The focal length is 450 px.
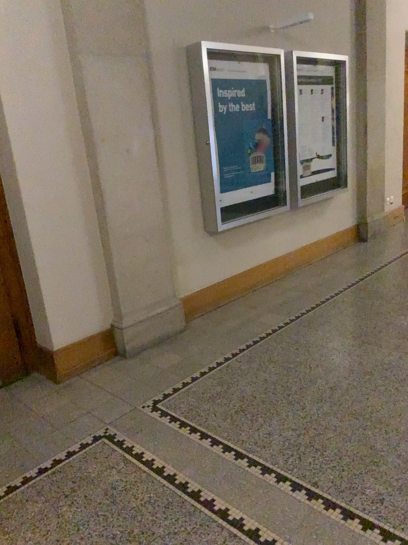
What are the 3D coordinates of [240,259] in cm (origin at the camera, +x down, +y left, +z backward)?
(-7, -36, -438)

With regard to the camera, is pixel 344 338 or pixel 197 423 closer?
pixel 197 423

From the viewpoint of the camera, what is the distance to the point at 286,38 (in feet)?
14.6

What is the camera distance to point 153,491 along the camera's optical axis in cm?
201

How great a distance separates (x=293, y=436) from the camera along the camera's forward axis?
2.27 metres

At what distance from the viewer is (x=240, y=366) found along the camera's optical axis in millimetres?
3039

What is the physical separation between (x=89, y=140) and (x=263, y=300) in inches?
83.0

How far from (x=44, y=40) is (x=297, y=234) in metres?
3.15

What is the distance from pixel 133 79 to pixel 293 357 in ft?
7.20

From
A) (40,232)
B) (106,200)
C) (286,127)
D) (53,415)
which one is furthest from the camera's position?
(286,127)

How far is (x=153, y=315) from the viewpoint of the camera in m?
3.48

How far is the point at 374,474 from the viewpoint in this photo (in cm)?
198

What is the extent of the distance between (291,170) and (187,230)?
1438 millimetres

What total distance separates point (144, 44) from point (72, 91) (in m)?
0.68

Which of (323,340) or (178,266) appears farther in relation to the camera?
(178,266)

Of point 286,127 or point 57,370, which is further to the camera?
point 286,127

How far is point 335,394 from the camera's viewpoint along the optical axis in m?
2.60

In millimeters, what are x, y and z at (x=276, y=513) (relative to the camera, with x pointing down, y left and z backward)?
(1000, -297, -1829)

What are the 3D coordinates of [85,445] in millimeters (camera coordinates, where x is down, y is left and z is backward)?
(935, 620, -2363)

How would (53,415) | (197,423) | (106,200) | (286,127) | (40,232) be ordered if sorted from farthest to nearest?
(286,127) > (106,200) > (40,232) > (53,415) > (197,423)

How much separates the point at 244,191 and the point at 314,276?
1.24 meters

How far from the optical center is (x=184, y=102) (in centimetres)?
363

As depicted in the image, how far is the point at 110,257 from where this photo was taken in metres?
3.19
